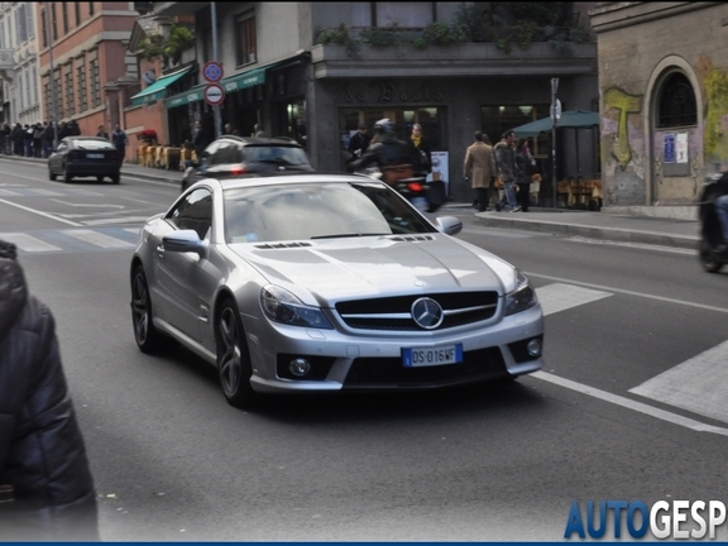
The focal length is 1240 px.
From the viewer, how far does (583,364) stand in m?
8.84

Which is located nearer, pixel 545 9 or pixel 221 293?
pixel 221 293

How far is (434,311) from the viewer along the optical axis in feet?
23.9

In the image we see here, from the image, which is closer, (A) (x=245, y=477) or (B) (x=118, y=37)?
(A) (x=245, y=477)

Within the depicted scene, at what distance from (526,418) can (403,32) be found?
28224 millimetres

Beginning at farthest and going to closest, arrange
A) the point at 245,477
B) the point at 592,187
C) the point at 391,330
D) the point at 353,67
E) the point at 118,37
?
the point at 118,37
the point at 353,67
the point at 592,187
the point at 391,330
the point at 245,477

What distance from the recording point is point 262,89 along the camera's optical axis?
1550 inches

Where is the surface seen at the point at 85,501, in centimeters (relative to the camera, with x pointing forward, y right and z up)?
(316, -71, -58)

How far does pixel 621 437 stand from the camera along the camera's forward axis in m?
6.76

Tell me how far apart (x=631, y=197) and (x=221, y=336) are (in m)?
17.8

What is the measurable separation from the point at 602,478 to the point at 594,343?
3827mm

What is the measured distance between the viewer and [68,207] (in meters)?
26.7

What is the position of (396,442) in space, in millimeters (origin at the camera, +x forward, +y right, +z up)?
(6737, 175, -920)

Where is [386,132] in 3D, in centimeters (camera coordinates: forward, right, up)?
(1767, 31, 200)

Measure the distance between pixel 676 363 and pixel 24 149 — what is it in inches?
2097

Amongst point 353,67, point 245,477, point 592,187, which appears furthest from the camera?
point 353,67

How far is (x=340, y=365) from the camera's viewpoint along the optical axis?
7134 mm

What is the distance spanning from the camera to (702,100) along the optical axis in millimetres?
21937

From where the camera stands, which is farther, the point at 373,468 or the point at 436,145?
the point at 436,145

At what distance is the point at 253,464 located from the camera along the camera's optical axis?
249 inches

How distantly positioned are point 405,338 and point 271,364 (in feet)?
2.59

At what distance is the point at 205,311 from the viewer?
8126 mm

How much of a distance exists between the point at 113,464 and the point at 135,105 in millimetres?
44553
